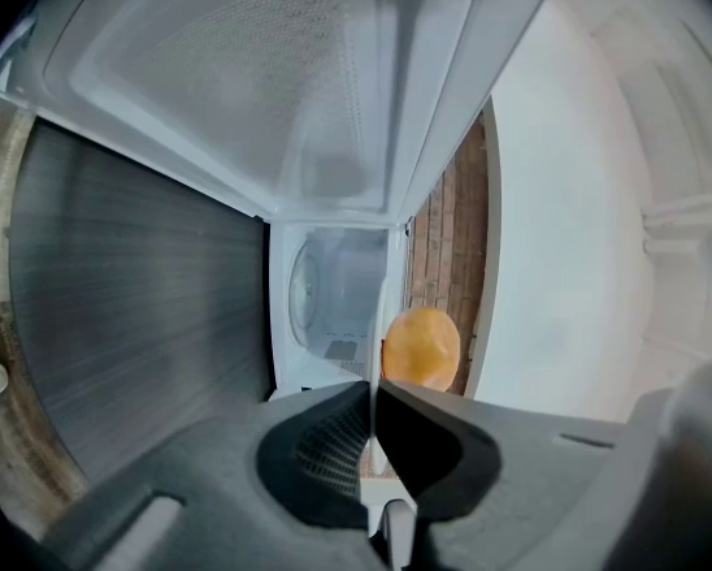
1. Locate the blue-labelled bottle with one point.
no blue-labelled bottle in this image
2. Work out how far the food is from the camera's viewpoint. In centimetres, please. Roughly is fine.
13 cm
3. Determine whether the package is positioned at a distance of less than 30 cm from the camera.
no package in view
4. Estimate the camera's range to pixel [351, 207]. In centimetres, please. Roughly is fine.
27 cm
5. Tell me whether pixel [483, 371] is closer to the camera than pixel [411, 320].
no
